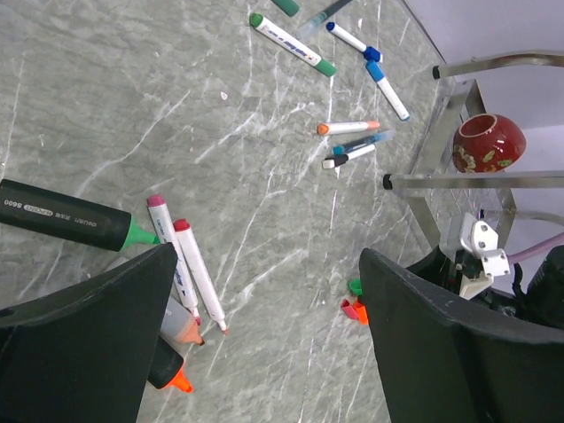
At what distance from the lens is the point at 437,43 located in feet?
2.154

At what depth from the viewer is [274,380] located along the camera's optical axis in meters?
0.359

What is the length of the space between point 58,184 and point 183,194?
3.44 inches

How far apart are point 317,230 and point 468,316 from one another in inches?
12.69

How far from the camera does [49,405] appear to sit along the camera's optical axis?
7.3cm

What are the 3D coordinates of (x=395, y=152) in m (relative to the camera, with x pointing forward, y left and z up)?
(0.529, -0.174, 0.089)

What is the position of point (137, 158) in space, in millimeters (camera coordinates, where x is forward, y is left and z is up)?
(252, 105, 39)

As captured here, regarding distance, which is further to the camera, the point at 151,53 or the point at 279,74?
the point at 279,74

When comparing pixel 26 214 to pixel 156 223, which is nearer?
pixel 26 214

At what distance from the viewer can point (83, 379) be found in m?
0.082

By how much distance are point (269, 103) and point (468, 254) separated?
229 millimetres

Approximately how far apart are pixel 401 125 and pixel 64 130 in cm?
46.2

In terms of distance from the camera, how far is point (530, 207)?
2.658 ft

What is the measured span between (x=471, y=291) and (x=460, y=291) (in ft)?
0.036

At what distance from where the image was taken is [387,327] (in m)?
0.110

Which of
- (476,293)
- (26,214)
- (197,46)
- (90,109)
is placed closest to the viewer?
(26,214)

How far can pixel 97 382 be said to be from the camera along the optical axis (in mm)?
88

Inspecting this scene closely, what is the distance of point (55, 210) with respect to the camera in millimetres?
204

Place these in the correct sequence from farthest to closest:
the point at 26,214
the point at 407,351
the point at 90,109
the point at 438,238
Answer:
the point at 438,238, the point at 90,109, the point at 26,214, the point at 407,351

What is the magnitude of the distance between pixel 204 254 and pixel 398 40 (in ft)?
1.464

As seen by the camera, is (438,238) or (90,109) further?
(438,238)

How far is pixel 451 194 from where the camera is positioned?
0.700 meters

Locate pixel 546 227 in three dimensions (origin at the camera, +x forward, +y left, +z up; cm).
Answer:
(78.3, -60.2, -3.6)
